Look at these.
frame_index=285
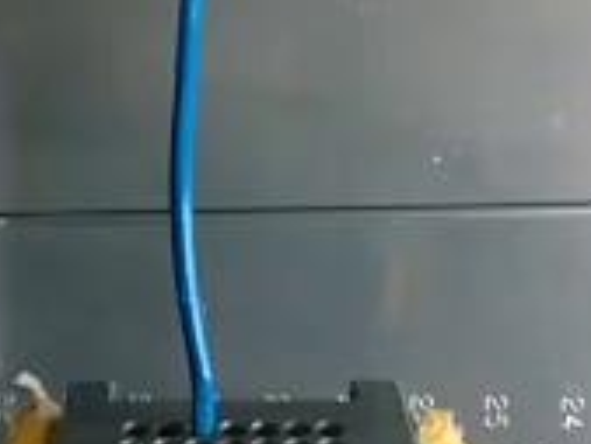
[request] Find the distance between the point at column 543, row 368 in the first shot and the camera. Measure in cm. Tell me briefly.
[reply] Looks like 29.0 cm.
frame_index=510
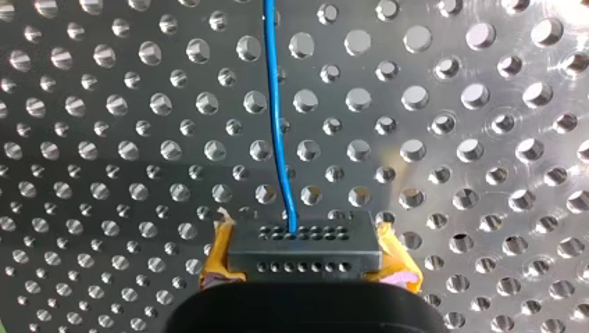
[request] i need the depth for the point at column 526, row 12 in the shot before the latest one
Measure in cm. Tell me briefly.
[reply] It's 28.5 cm away.
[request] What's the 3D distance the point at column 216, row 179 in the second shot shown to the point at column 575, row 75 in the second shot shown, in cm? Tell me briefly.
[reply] It comes to 13.9 cm.
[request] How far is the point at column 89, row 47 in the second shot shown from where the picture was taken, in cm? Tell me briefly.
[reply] It's 16.7 cm away.
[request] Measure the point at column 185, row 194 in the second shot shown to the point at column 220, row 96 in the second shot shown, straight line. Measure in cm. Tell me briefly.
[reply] Just about 5.0 cm.
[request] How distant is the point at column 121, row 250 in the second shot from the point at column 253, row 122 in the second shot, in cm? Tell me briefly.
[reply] Roughly 10.0 cm in a straight line.
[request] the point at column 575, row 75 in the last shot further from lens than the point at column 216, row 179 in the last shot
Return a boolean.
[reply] false
